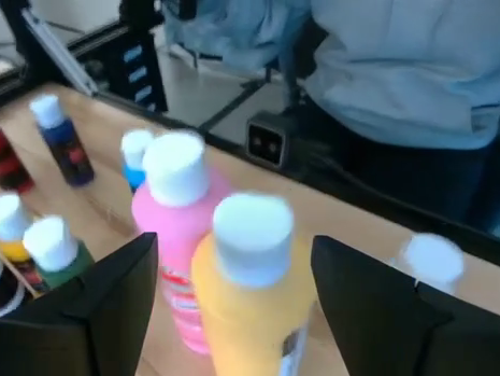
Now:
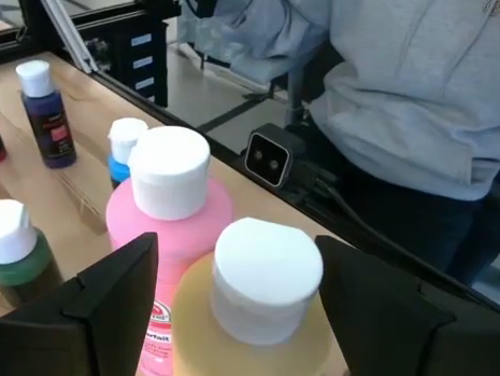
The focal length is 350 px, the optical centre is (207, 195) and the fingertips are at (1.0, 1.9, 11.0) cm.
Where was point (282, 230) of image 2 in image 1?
[263, 198]
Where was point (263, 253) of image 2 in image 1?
[254, 214]
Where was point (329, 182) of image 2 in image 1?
[324, 154]
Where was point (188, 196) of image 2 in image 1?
[194, 185]
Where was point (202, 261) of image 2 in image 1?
[210, 235]
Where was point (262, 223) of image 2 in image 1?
[249, 196]
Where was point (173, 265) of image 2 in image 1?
[190, 242]
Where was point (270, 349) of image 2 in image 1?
[268, 289]
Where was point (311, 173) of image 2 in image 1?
[307, 149]
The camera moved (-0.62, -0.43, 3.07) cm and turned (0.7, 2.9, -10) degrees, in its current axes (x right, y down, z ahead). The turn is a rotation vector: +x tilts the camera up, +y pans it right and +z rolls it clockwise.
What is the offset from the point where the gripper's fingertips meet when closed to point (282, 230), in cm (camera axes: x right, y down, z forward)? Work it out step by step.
Match in image 1: (263, 198)
Lens distortion: small
With the camera's turn undone = (263, 198) rotated by (-0.7, -2.9, 10) degrees = (243, 210)
Disparity in x = 243 − 282 = -39 px
Pixels from centre = 243 − 207 = 36 px
Depth = (focal length × move right − pixels from centre × move ahead) / disparity = (350 × (-0.62) − 36 × 3.07) / (-39) = (-217 − 110.52) / (-39) = -327.52 / (-39) = 8.4 cm
Right of the camera = (x − centre x) × depth / focal length = (282 − 207) × 8.4 / 350 = 1.8 cm
Down from the camera = (y − centre y) × depth / focal length = (230 − 195) × 8.4 / 350 = 0.8 cm
From the fingertips = (right, down, depth) − fingertips = (1.8, 0.8, 8.4) − (1.0, 1.9, 11.0) = (0.8, -1.1, -2.6) cm
Between the fingers? no
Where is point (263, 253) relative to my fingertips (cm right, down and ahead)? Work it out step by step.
Match in image 1: (254, 214)
Lens distortion: small
With the camera's turn undone = (254, 214) rotated by (-0.7, -2.9, 10) degrees = (232, 224)
Disparity in x = 232 − 263 = -31 px
Pixels from centre = 232 − 207 = 25 px
Depth = (focal length × move right − pixels from centre × move ahead) / disparity = (350 × (-0.62) − 25 × 3.07) / (-31) = (-217 − 76.75) / (-31) = -293.75 / (-31) = 9.5 cm
Right of the camera = (x − centre x) × depth / focal length = (263 − 207) × 9.5 / 350 = 1.5 cm
Down from the camera = (y − centre y) × depth / focal length = (253 − 195) × 9.5 / 350 = 1.6 cm
From the fingertips = (right, down, depth) − fingertips = (1.5, 1.6, 9.5) − (1.0, 1.9, 11.0) = (0.5, -0.3, -1.5) cm
Between the fingers? yes
